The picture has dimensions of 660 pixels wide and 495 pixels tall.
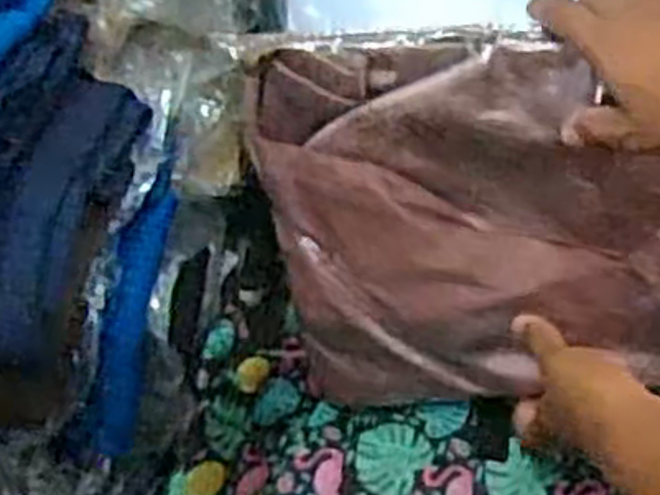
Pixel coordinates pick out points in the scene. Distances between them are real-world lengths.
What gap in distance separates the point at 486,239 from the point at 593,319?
0.288ft

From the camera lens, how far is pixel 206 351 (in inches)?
26.42

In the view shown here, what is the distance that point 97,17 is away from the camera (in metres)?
0.590

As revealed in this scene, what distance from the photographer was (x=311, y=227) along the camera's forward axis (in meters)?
0.650

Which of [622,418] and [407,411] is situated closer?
[622,418]

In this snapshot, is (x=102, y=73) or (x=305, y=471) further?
(x=305, y=471)

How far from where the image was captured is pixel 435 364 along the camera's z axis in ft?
2.228

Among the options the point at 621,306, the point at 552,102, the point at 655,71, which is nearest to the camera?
the point at 655,71

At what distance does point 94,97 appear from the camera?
1.812ft

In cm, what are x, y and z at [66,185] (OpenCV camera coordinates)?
(-12.5, -3.1, 52.5)

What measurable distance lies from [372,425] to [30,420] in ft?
0.803

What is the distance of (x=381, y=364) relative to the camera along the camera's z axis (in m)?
0.695

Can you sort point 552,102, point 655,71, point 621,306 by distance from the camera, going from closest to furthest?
point 655,71
point 552,102
point 621,306

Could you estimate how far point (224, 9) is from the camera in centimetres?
65.9

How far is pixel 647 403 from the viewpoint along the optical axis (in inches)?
20.87

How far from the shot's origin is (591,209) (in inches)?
24.00

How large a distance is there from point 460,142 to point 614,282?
13.3 cm

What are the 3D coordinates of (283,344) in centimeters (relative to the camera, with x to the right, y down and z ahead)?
(-3.0, 6.5, 74.6)

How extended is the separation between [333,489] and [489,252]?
0.195m

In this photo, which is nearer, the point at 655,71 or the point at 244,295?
the point at 655,71

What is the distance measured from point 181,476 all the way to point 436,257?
199mm

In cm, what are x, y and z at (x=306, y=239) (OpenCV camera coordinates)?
(-1.3, -0.6, 65.7)

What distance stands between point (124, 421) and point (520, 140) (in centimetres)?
27.1
